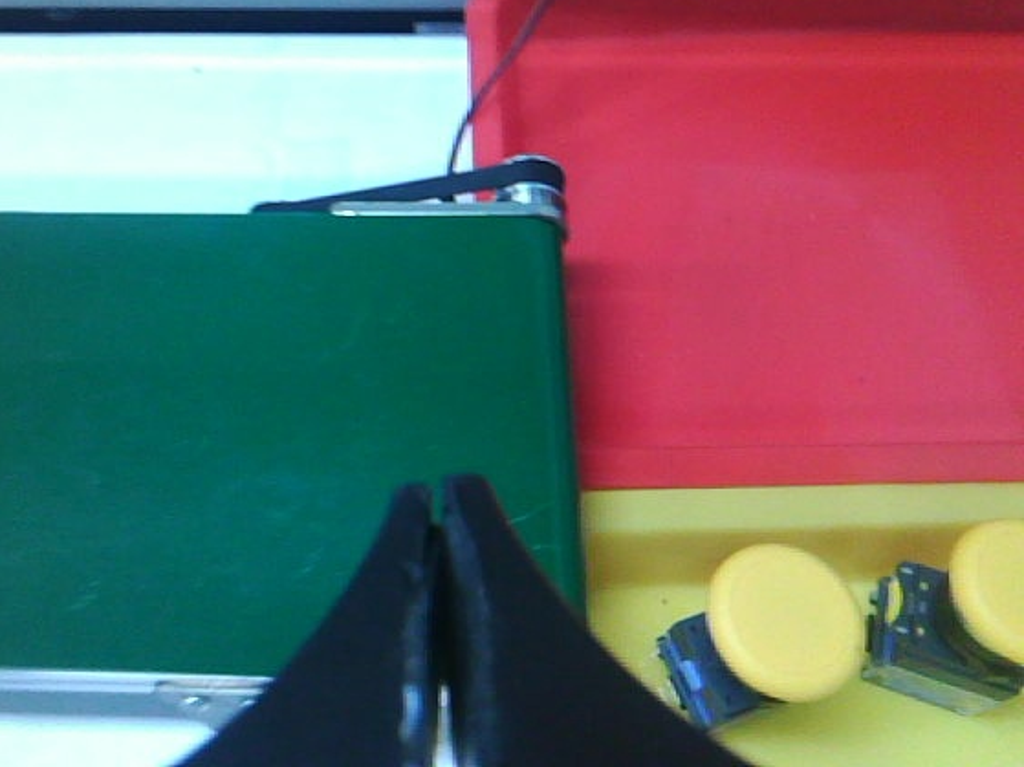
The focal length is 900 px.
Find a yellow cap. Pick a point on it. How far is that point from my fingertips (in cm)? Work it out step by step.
Where the fingertips would meet: pixel (455, 554), depth ≈ 11.7 cm
Yellow cap: pixel (786, 621), depth ≈ 22.5 cm
Forward = object depth - fingertip depth = 22.5 - 11.7 = 10.8 cm
Right of the fingertips ≈ 8.5 cm
Down from the fingertips ≈ 4.6 cm
Distance = √(forward² + right² + down²) = √(10.8² + 8.5² + 4.6²) = 14.5 cm
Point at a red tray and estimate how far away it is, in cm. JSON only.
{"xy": [786, 134], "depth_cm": 40.9}
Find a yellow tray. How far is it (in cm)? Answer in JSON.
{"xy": [660, 542], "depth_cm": 28.9}
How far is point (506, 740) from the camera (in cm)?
6.3
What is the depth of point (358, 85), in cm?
43.1
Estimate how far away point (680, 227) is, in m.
0.383
